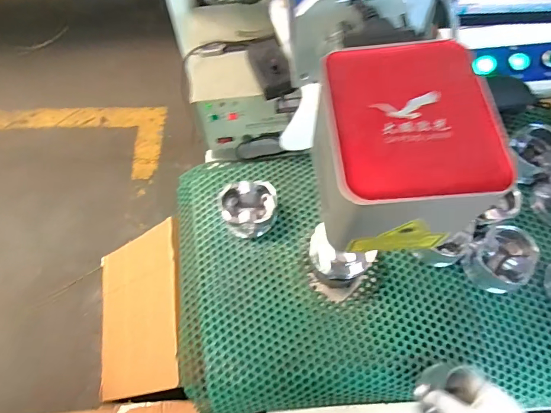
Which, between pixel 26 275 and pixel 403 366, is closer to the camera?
pixel 403 366

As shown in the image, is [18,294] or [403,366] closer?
[403,366]

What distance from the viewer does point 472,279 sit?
1.931ft

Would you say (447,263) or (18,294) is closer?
(447,263)

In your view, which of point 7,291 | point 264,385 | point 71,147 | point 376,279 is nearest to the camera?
point 264,385

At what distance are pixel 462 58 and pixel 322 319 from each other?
1.301ft

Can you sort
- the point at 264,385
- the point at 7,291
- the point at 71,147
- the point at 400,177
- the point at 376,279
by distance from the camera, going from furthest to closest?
1. the point at 71,147
2. the point at 7,291
3. the point at 376,279
4. the point at 264,385
5. the point at 400,177

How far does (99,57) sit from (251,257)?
6.239 feet

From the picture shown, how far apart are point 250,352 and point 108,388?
32.13 inches

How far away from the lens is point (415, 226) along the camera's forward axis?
0.883 feet

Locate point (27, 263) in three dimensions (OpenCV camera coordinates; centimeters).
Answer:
(-91.6, 21.1, 136.5)

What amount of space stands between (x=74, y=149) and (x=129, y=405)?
1.01 metres

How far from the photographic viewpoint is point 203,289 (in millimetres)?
579

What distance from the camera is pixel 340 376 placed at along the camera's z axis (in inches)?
21.08

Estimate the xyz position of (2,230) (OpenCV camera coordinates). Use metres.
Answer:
(-1.009, 0.089, 1.357)

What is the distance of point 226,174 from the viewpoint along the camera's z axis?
0.66 meters

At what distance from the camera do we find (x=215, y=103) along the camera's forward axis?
58.6cm

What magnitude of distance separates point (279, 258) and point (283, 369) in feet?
0.52

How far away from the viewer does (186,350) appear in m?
0.54

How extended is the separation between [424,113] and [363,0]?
0.436ft

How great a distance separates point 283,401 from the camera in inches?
21.19

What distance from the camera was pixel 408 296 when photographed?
22.64 inches

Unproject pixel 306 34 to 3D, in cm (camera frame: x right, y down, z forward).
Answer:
(2.8, -15.8, 35.7)
